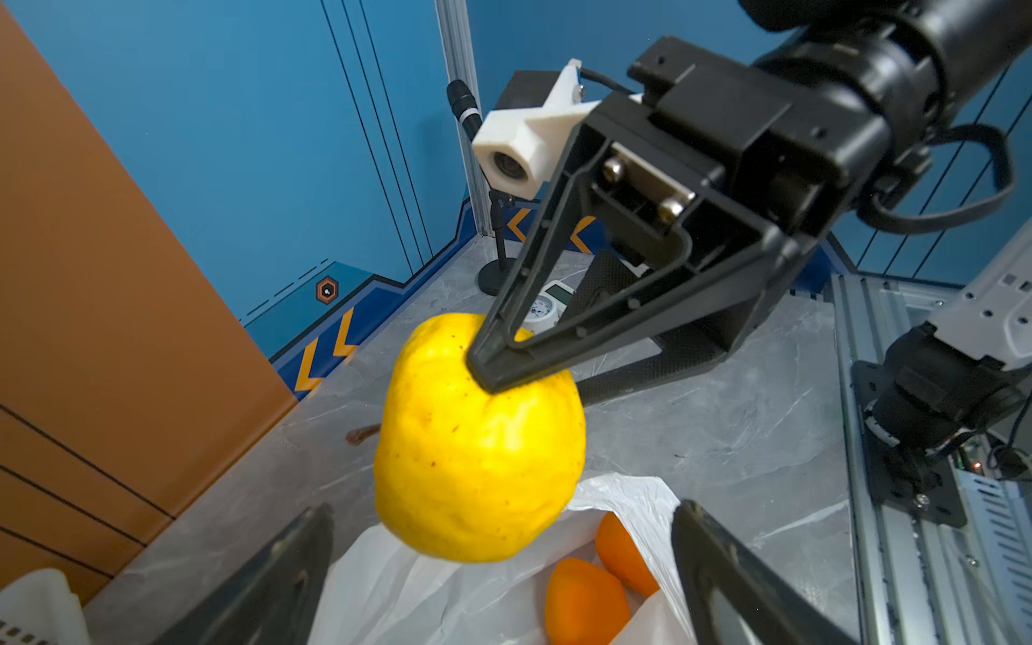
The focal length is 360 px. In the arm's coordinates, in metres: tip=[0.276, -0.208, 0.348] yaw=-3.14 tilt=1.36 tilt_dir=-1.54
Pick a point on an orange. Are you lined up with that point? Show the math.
Orange: at (586, 603)
Where the gripper would land if lowered straight down: (500, 527)
Gap right in the image ~ 0.036 m
Gap up in the image ~ 0.056 m (as if seen from straight overhead; perspective puts the point's pixel below the landing spot)
Image right, in the arm's axes = (cos(yaw), sin(yaw)) = (cos(-3.14), sin(-3.14)) = (-1.000, -0.002)
Image up, in the arm's axes = (-sin(yaw), cos(yaw)) = (0.002, -1.000)
Move = gap right * image right + gap up * image up = 0.036 * (-1.000, -0.002) + 0.056 * (0.002, -1.000) = (-0.036, -0.056) m
Target = tip + move = (0.276, -0.208) + (-0.036, -0.056) = (0.240, -0.264) m
Length of the move = sqrt((-0.036)**2 + (-0.056)**2) = 0.067 m
Lined up (within 0.02 m)? 0.067 >= 0.02, so no
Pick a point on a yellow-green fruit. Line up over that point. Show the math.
Yellow-green fruit: at (478, 466)
Where the gripper would land if lowered straight down: (500, 527)
Gap right in the image ~ -0.004 m
Gap up in the image ~ 0.009 m
Image right, in the arm's axes = (cos(yaw), sin(yaw)) = (cos(-3.14), sin(-3.14)) = (-1.000, -0.002)
Image up, in the arm's axes = (-sin(yaw), cos(yaw)) = (0.002, -1.000)
Move = gap right * image right + gap up * image up = -0.004 * (-1.000, -0.002) + 0.009 * (0.002, -1.000) = (0.004, -0.009) m
Target = tip + move = (0.276, -0.208) + (0.004, -0.009) = (0.280, -0.217) m
Length of the move = sqrt(0.004**2 + (-0.009)**2) = 0.010 m
Already lined up (within 0.02 m)? 0.010 < 0.02, so yes
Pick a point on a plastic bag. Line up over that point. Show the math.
Plastic bag: at (399, 596)
Where the gripper would land if lowered straight down: (500, 527)
Gap right in the image ~ -0.095 m
Gap up in the image ~ 0.041 m (as if seen from straight overhead; perspective puts the point's pixel below the landing spot)
Image right, in the arm's axes = (cos(yaw), sin(yaw)) = (cos(-3.14), sin(-3.14)) = (-1.000, -0.002)
Image up, in the arm's axes = (-sin(yaw), cos(yaw)) = (0.002, -1.000)
Move = gap right * image right + gap up * image up = -0.095 * (-1.000, -0.002) + 0.041 * (0.002, -1.000) = (0.095, -0.041) m
Target = tip + move = (0.276, -0.208) + (0.095, -0.041) = (0.371, -0.249) m
Length of the move = sqrt(0.095**2 + (-0.041)**2) = 0.103 m
Already lined up (within 0.02 m)? 0.103 >= 0.02, so no
